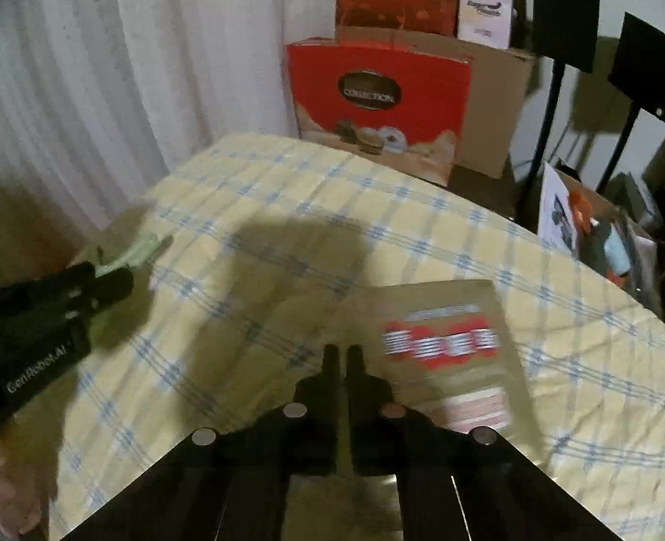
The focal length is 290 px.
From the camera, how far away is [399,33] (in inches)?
15.19

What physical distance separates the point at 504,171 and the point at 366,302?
1.825 feet

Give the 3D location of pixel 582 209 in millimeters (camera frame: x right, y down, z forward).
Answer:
(469, -117, 395)

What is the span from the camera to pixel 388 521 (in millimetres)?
88

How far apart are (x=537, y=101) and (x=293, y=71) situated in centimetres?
67.9

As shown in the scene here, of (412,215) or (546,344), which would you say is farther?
(412,215)

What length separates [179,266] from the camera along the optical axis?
0.182 m

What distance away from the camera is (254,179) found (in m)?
0.235

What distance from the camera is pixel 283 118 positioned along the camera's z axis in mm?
428

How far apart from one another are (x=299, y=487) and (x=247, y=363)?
66 mm

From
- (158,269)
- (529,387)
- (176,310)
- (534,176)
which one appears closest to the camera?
(529,387)

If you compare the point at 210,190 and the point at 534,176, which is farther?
the point at 534,176

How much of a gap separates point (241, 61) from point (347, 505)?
0.478 m

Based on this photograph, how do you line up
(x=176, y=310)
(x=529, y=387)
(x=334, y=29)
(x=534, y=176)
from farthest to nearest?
(x=534, y=176) → (x=334, y=29) → (x=176, y=310) → (x=529, y=387)

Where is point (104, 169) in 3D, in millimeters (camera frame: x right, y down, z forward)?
(-356, -158, 335)

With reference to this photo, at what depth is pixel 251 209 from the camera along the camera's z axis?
0.691 ft

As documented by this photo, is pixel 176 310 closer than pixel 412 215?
Yes

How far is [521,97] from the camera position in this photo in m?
0.363

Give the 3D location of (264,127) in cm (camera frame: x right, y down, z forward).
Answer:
(-10.9, -22.8, 42.2)

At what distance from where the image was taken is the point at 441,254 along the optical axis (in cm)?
17.5

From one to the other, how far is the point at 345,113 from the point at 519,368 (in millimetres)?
500

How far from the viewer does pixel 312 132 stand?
0.552m

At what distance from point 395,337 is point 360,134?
1.516 feet
